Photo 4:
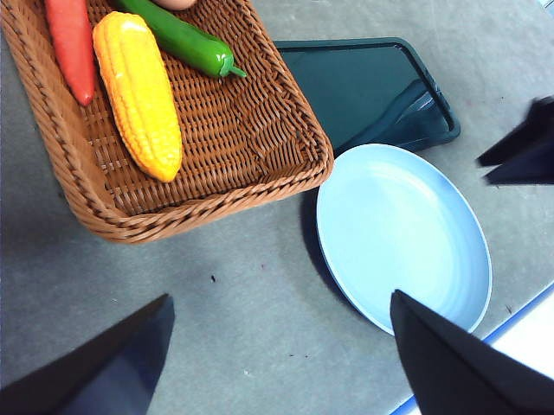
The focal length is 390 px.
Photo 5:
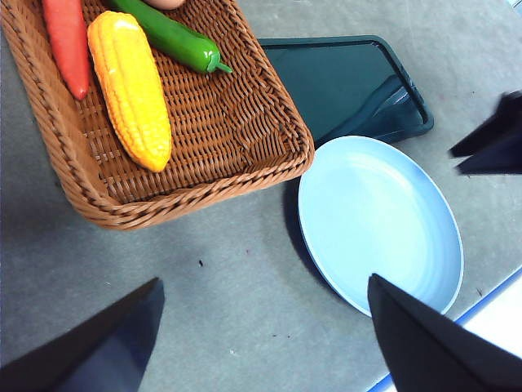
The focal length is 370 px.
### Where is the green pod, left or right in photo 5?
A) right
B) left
B

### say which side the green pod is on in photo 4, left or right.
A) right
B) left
B

